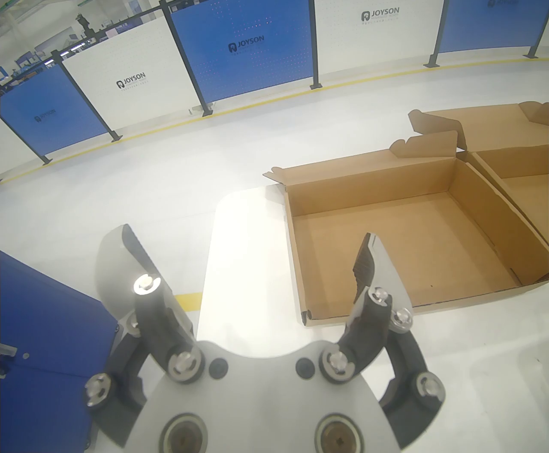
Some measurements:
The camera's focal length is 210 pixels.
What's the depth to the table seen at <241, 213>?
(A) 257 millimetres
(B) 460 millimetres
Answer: (B)
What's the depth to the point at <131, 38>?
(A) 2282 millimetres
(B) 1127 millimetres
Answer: (A)
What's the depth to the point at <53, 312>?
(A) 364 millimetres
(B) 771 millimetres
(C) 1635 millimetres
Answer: (B)
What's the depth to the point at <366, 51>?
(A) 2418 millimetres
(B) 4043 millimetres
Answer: (A)
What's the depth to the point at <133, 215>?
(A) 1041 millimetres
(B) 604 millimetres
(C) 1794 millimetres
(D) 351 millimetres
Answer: (C)
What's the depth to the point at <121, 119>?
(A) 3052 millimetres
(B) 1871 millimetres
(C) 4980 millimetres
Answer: (A)
